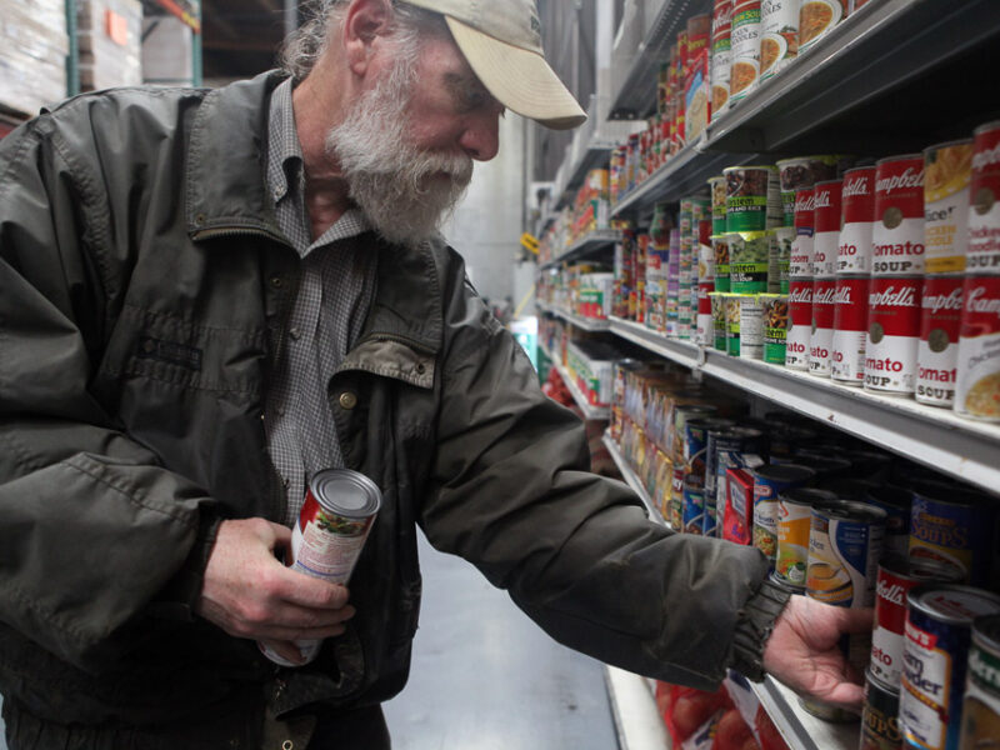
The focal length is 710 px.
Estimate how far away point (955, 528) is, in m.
0.940
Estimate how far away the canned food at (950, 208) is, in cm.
76.4
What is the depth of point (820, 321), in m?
1.041
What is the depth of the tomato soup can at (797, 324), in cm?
111.8
